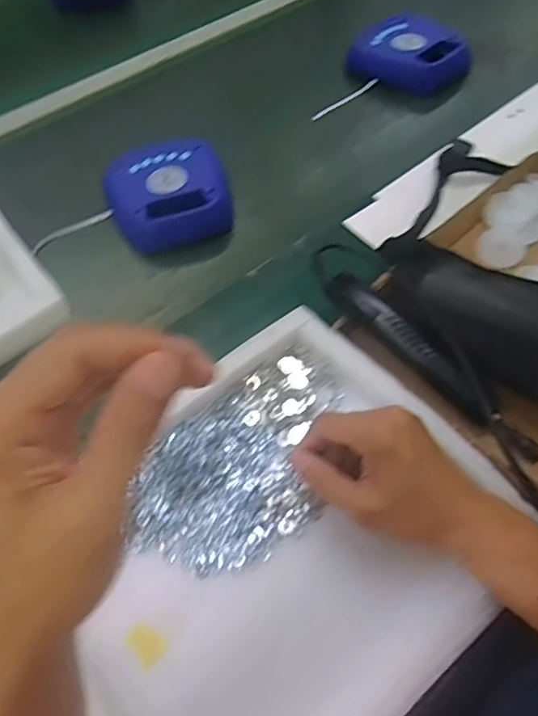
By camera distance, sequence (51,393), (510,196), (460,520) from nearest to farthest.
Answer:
(51,393) < (460,520) < (510,196)

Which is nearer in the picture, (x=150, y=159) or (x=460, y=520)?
(x=460, y=520)

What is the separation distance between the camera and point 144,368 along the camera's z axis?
0.756 ft

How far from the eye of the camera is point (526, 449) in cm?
53.4

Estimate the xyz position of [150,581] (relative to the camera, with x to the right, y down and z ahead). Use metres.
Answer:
(-0.095, 0.175, 0.473)

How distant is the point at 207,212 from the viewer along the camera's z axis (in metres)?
0.695

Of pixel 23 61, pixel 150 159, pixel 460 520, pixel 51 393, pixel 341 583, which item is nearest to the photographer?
pixel 51 393

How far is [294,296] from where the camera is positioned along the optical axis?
2.016 ft

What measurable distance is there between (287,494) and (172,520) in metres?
0.100

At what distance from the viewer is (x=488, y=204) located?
2.260ft

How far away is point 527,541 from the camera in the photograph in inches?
16.83

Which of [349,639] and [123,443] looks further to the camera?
[349,639]

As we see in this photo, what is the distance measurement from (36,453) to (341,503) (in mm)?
281

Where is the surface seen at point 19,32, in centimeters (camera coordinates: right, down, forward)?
(-53.4, -69.7, 113.7)

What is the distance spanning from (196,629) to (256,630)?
46 millimetres

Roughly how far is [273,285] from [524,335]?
0.847 feet

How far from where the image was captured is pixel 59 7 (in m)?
1.090

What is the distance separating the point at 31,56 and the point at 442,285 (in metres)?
1.074

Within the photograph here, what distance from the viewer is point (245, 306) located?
2.052 feet

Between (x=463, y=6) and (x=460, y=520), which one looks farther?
(x=463, y=6)

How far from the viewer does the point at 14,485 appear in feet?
0.706

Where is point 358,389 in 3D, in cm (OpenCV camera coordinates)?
(8.4, 2.7, 55.2)

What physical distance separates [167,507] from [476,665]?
315mm
